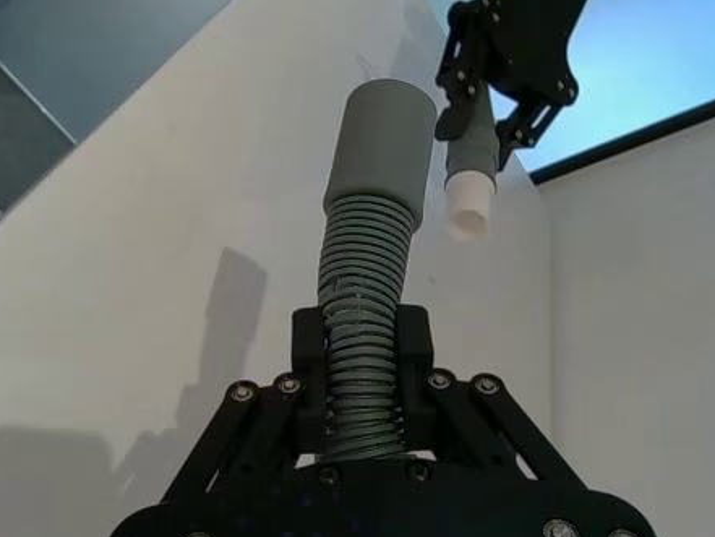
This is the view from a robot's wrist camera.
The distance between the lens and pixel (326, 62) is 20.2 in.
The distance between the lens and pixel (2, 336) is 8.3 in.
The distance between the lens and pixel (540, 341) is 28.2 in.
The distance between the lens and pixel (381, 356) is 6.4 in.
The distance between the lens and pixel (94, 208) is 10.7 in.
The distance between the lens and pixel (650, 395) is 26.4 in.
